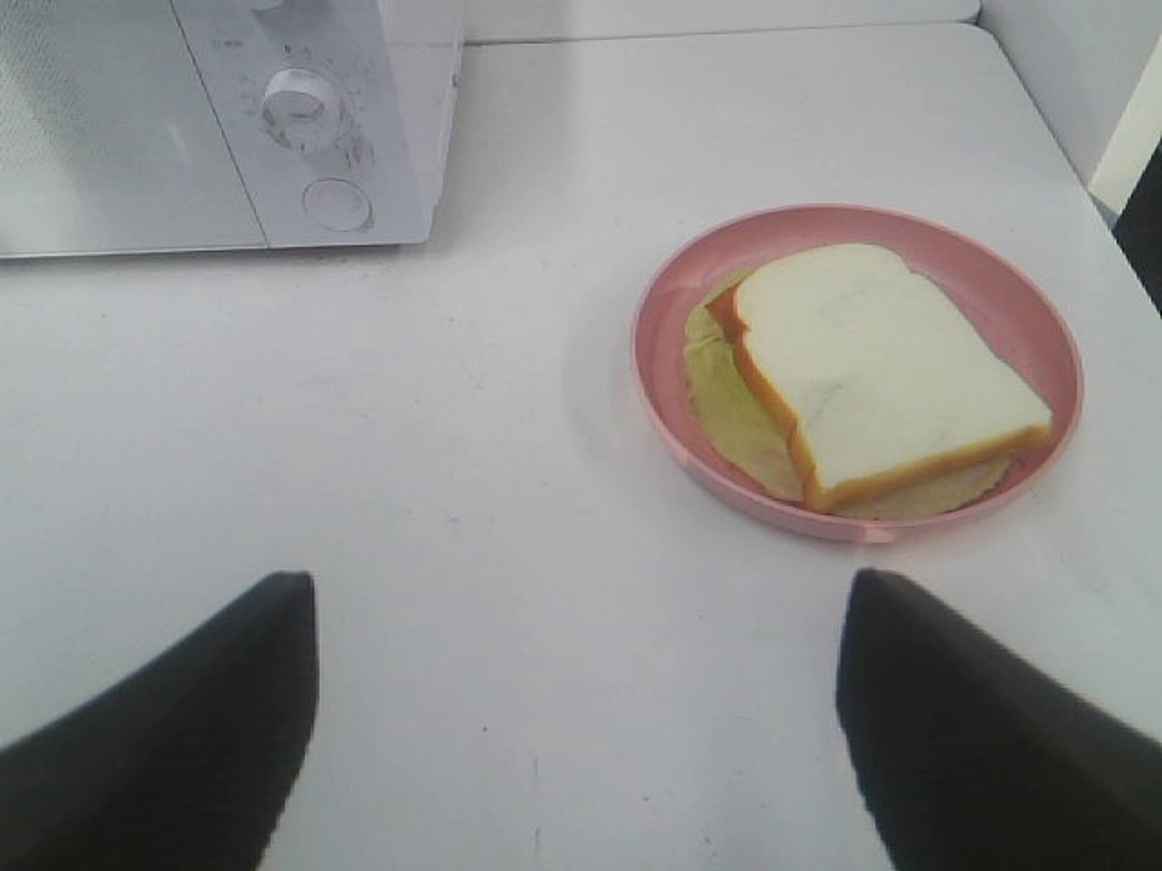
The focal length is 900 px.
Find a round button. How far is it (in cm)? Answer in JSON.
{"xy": [336, 204], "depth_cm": 49.7}
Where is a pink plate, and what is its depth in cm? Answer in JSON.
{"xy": [1019, 322], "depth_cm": 45.3}
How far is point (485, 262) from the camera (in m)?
0.531
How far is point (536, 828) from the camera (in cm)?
33.1
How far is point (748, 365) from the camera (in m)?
0.411
